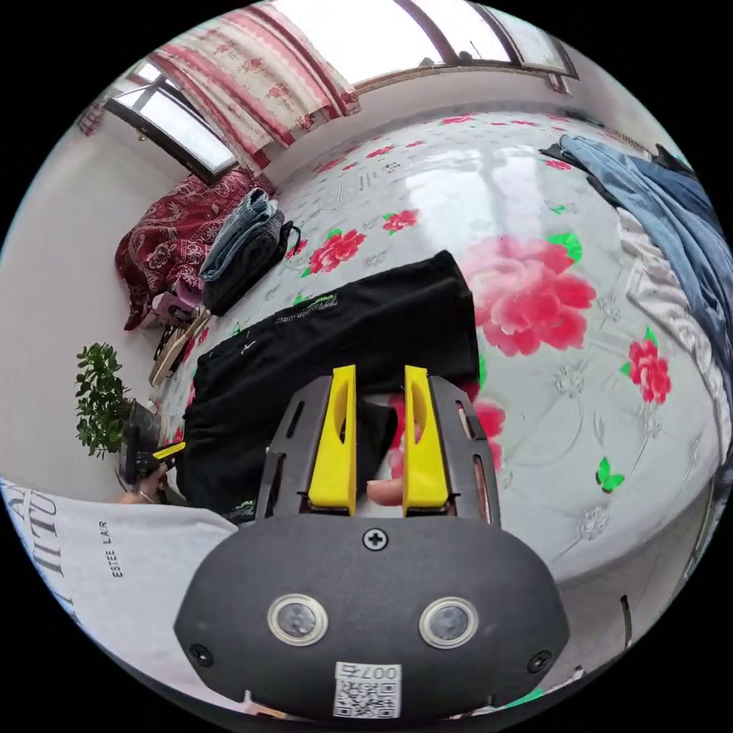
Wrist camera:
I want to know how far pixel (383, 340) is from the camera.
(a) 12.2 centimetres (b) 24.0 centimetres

(b)

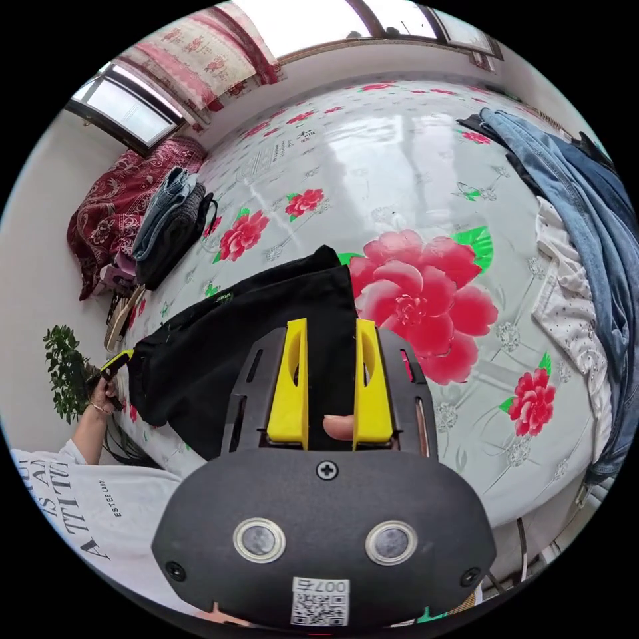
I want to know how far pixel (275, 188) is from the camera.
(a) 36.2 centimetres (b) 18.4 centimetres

(a)

